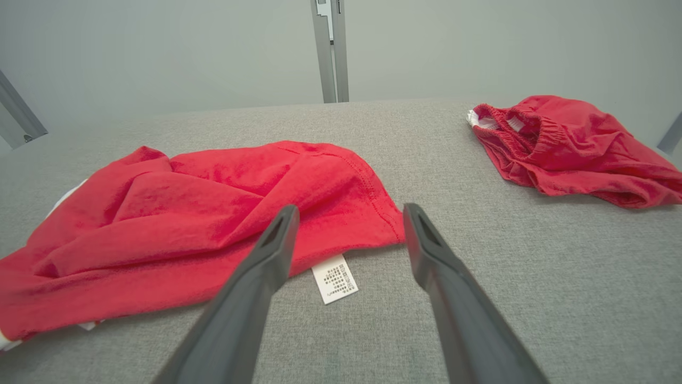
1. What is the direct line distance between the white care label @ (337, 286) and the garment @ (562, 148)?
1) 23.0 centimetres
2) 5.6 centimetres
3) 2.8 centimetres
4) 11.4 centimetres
1)
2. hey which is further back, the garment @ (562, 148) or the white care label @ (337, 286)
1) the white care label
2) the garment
2)
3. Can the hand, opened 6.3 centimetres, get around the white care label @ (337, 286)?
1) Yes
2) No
1)
